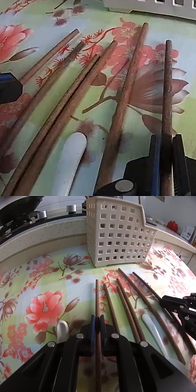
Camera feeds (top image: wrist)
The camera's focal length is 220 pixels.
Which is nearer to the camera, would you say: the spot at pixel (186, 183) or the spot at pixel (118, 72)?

The spot at pixel (186, 183).

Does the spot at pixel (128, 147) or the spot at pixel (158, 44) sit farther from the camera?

The spot at pixel (158, 44).

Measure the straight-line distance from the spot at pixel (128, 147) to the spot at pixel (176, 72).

66 mm.

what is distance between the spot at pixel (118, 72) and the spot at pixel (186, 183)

108 mm.

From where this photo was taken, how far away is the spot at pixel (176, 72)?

155 mm.

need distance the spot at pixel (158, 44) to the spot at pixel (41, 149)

122 mm.

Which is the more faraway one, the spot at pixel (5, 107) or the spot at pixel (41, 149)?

The spot at pixel (5, 107).

